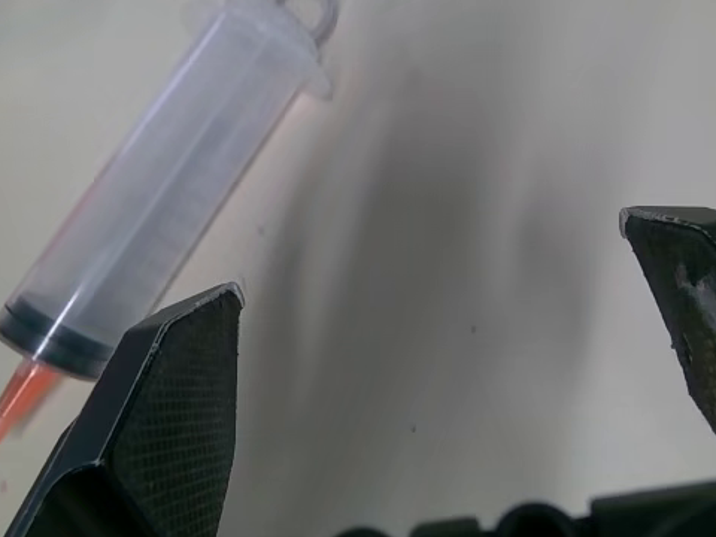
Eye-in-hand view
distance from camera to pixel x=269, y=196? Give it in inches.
about 8.0 inches
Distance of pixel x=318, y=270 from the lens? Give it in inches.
about 7.6 inches
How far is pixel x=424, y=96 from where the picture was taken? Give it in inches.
about 8.4 inches
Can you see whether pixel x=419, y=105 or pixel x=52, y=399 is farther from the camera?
pixel x=419, y=105
